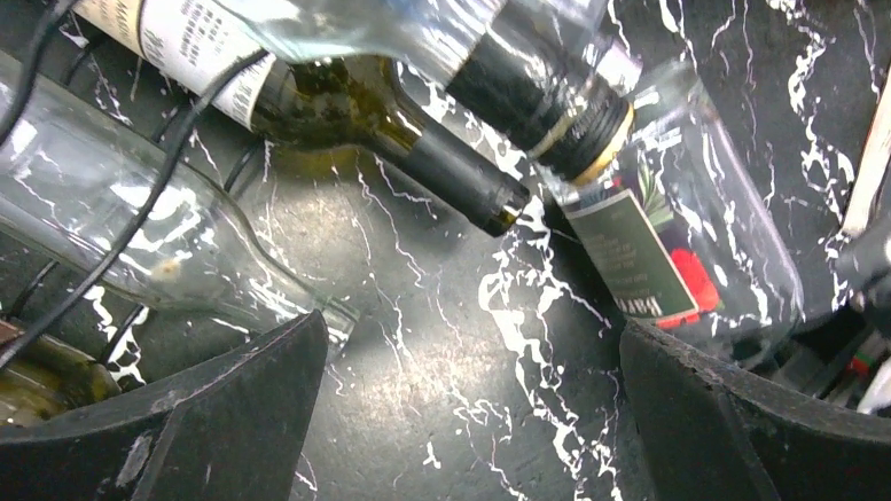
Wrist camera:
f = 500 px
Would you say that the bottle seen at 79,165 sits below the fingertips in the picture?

No

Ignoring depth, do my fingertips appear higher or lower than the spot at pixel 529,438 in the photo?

Higher

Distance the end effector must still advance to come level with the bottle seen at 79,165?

About 55 mm

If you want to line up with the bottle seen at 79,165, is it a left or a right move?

Left

